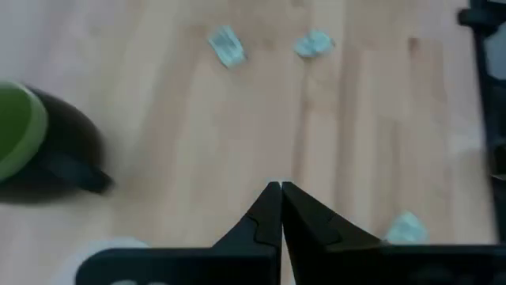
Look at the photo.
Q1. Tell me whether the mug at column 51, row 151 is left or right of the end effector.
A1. left

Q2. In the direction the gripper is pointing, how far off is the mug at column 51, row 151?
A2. 87 mm

